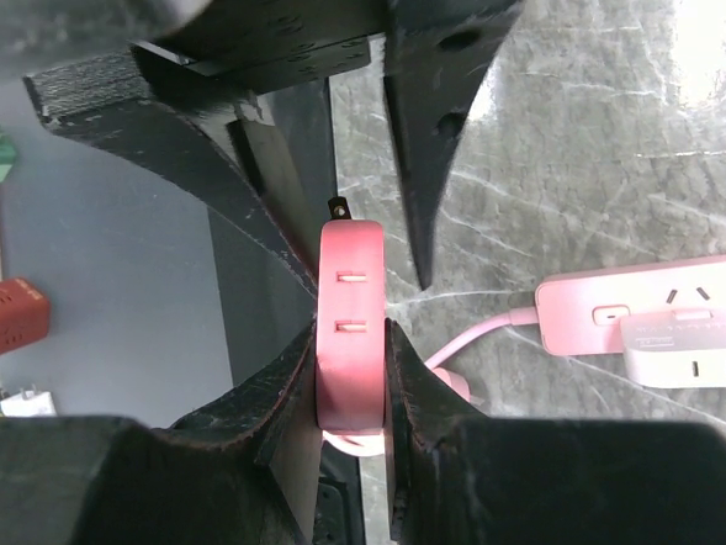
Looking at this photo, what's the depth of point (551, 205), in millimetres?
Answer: 286 mm from the camera.
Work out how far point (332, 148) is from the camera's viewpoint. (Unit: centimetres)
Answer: I'd say 34.2 cm.
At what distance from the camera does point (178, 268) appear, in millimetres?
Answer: Roughly 427 mm from the viewpoint.
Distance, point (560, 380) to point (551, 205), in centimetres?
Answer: About 11.1 cm, straight-line.
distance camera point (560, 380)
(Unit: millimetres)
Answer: Close to 305 mm.
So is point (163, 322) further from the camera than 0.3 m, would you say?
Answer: yes
